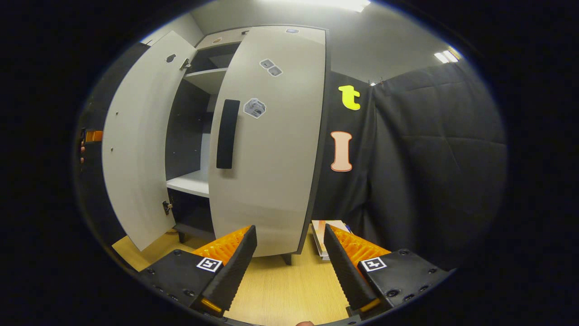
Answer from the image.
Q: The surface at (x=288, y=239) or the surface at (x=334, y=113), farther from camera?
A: the surface at (x=334, y=113)
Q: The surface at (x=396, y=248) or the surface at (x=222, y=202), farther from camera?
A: the surface at (x=396, y=248)
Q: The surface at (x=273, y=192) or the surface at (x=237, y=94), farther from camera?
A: the surface at (x=273, y=192)
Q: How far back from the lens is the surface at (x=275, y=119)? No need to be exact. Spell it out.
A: twenty-nine centimetres
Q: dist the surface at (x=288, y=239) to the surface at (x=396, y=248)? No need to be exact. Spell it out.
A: seventy-six centimetres
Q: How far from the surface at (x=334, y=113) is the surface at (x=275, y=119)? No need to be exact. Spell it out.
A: seventy-seven centimetres
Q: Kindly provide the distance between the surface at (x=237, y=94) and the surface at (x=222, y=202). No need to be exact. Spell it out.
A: twenty-seven centimetres
